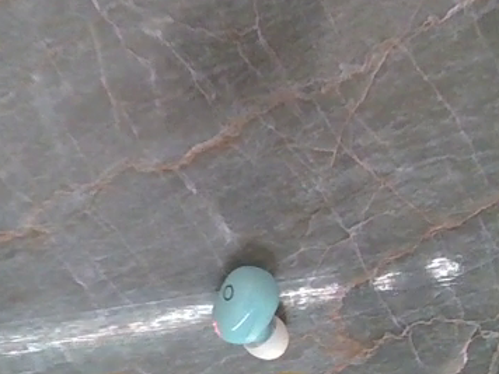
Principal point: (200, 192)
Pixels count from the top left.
(1) Give me the signed offset of the tiny pale-blue plastic earbud from the camera along each of the axes x right, y down, z forward, in cm.
Solution: [1.2, 2.9, 14.0]
